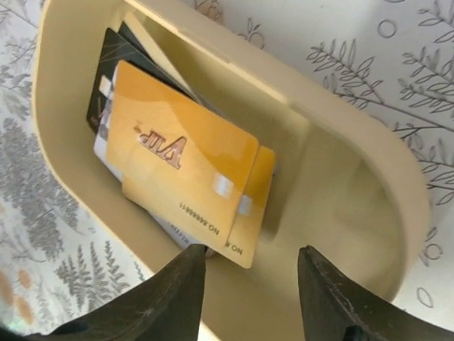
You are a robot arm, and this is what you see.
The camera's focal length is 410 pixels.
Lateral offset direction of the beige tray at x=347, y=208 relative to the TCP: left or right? right
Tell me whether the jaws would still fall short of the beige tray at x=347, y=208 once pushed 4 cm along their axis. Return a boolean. false
